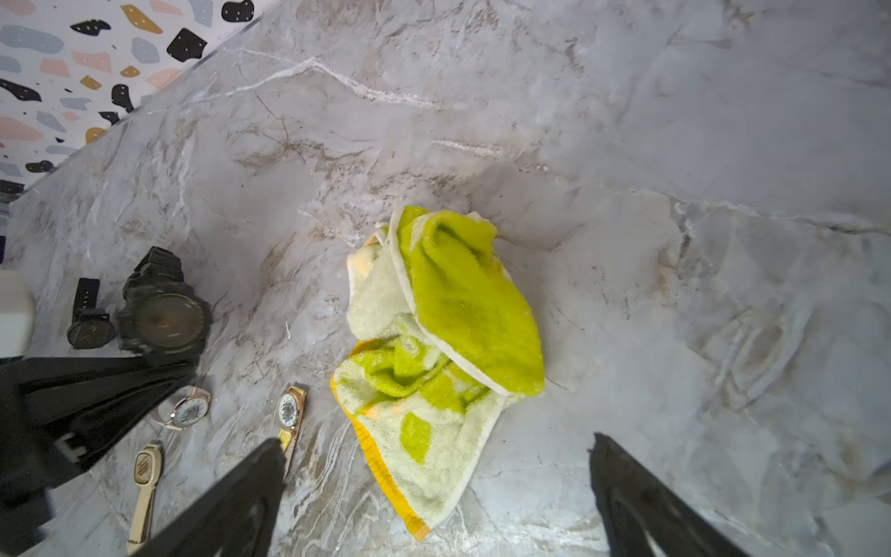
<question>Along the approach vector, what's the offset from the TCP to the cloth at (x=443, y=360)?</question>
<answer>around 11.3 centimeters</answer>
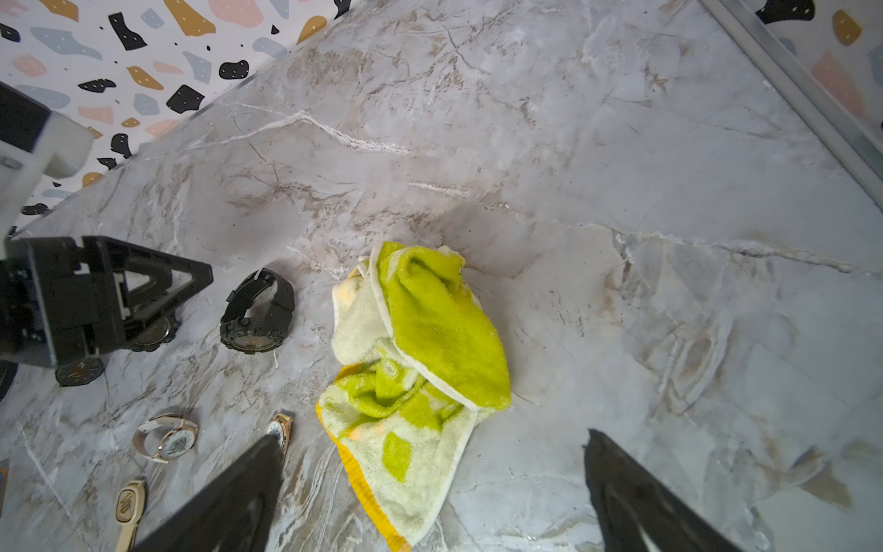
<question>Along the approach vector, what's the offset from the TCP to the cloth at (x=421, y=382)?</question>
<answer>around 11.9 centimeters</answer>
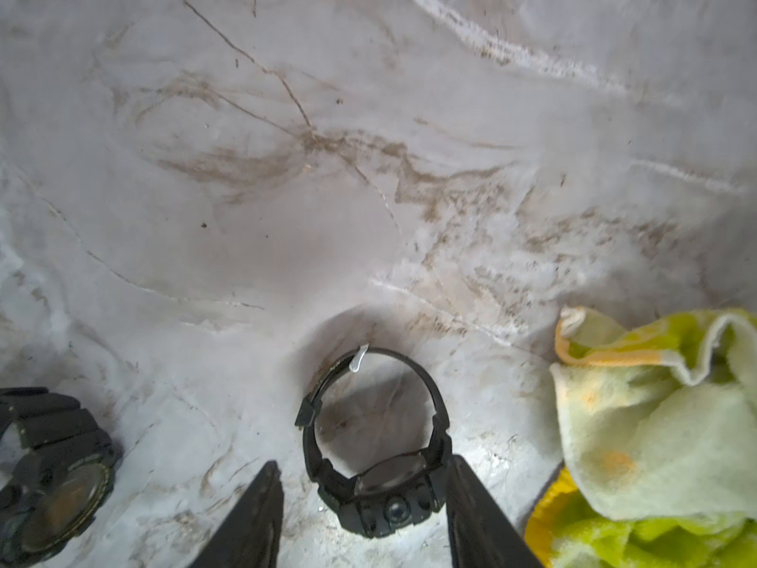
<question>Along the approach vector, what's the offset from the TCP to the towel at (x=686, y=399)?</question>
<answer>around 4.2 centimeters</answer>
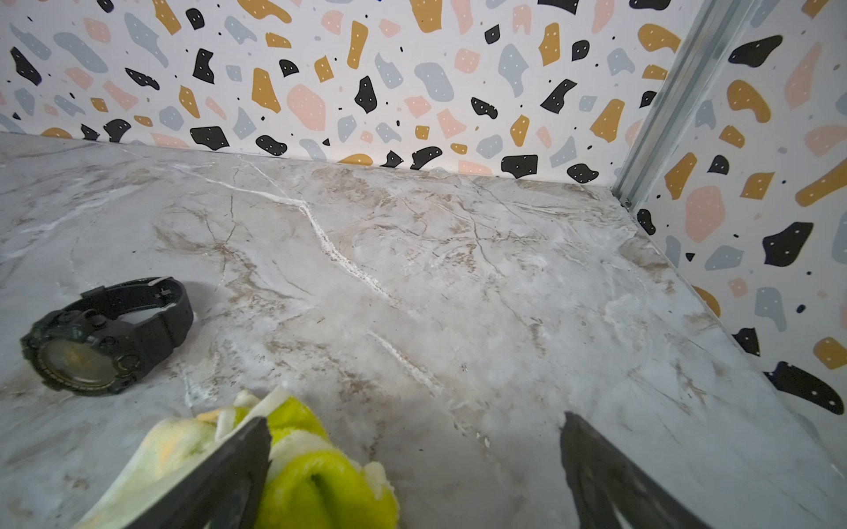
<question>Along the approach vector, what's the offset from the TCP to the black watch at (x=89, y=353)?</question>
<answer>around 6.3 centimeters</answer>
